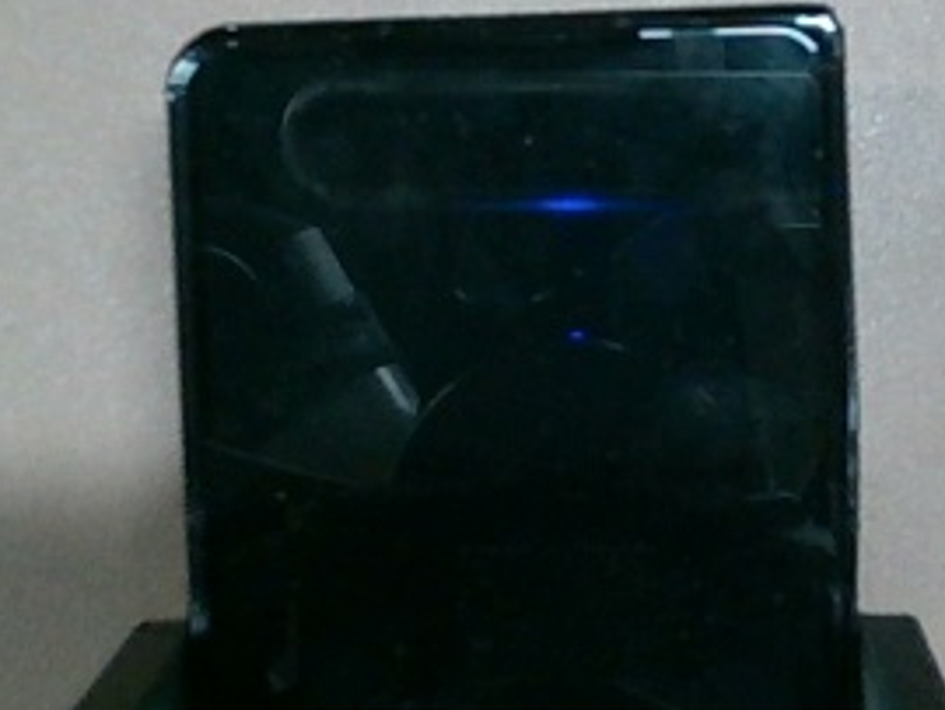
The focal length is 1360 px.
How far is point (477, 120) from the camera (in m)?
0.14
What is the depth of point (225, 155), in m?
0.14
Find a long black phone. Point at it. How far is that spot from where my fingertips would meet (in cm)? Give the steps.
Where the fingertips would meet: at (531, 667), depth ≈ 16.4 cm
Long black phone: at (516, 313), depth ≈ 14.3 cm
Ahead = object depth - fingertip depth = 14.3 - 16.4 = -2.1 cm
Right of the fingertips ≈ 0.0 cm
Down from the fingertips ≈ -4.6 cm
Straight-line distance = √(ahead² + right² + down²) = √((-2.1)² + 0.0² + (-4.6)²) = 5.1 cm
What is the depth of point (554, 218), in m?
0.14
